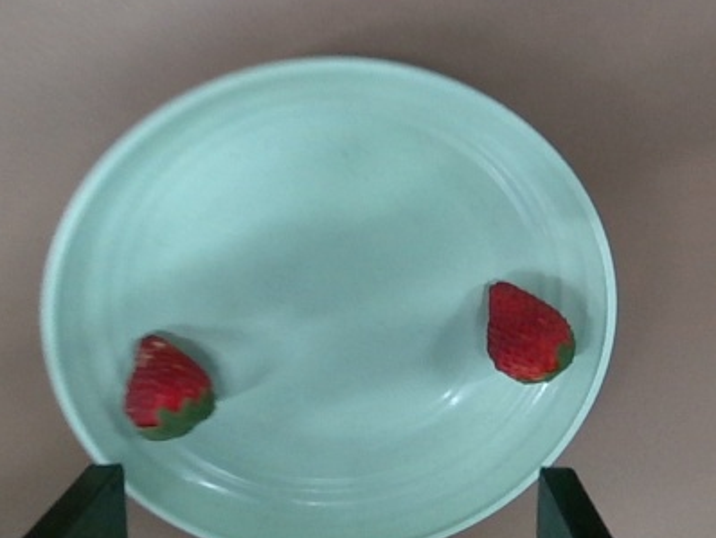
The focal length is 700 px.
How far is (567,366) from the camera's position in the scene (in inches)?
9.65

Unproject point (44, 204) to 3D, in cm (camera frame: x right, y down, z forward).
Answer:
(-10.9, -2.3, 24.4)

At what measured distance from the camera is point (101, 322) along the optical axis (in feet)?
0.824

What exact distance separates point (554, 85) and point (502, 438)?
0.138m

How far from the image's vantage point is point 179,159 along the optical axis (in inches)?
9.11

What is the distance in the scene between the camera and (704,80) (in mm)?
241

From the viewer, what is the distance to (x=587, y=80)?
23.8 centimetres

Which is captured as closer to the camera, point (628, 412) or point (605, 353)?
point (605, 353)

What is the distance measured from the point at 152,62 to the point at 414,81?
87mm

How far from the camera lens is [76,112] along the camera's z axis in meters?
0.232

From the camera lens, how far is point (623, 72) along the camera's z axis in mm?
238

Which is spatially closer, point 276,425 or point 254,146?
point 254,146

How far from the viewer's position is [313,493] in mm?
290

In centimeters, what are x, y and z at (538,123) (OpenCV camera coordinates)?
(6.5, -5.2, 24.4)

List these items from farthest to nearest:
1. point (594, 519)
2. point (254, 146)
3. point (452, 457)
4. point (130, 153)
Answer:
point (452, 457), point (254, 146), point (130, 153), point (594, 519)

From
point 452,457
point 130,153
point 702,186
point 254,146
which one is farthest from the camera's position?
point 452,457

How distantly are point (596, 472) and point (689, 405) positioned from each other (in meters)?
0.050

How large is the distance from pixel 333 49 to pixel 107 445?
6.38 inches

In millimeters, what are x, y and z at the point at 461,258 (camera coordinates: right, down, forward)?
(39, -4, 259)

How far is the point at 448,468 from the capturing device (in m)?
0.287

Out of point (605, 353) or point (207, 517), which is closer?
point (605, 353)

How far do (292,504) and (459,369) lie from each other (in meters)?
0.087

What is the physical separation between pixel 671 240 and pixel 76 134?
22.2cm
